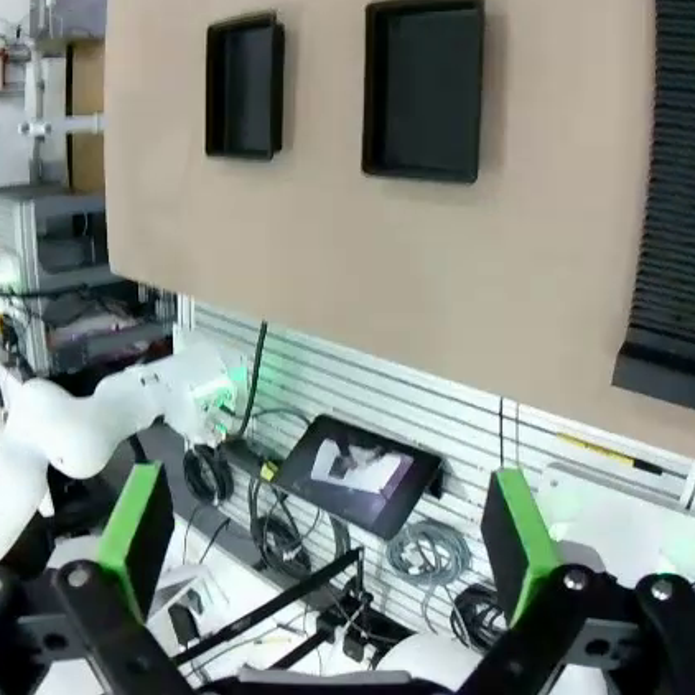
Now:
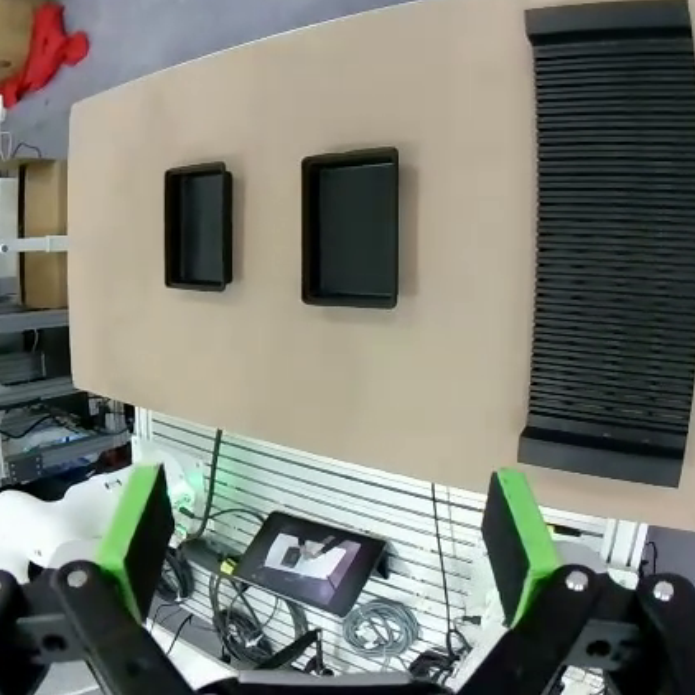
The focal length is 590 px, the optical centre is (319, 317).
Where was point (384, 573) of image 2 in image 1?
[437, 493]
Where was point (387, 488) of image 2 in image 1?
[450, 398]
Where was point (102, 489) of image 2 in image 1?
[138, 385]
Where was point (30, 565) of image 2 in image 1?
[51, 469]
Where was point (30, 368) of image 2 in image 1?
[79, 254]
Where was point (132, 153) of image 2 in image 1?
[173, 13]
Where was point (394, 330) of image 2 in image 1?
[471, 211]
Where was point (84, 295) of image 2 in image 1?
[121, 171]
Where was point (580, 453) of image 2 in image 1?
[688, 382]
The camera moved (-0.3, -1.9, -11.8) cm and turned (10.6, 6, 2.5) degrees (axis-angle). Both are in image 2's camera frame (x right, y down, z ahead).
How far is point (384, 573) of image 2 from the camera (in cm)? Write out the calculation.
Same point in image 1: (437, 493)
Lens distortion: too large to triangulate
Depth ≈ 92.2 cm
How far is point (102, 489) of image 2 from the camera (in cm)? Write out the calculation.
Same point in image 1: (138, 385)
Lens distortion: too large to triangulate
Depth ≈ 105.6 cm
